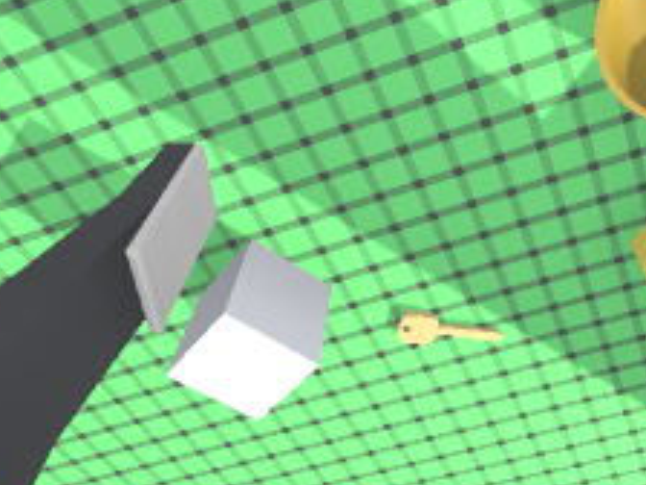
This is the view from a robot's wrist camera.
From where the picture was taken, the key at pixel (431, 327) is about 30.5 cm away.
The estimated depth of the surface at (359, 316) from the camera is 31.0 cm.
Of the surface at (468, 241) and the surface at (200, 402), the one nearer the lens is the surface at (468, 241).
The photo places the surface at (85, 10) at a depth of 22.6 cm.
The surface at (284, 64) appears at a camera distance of 22.9 cm.
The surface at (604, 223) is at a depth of 25.8 cm.
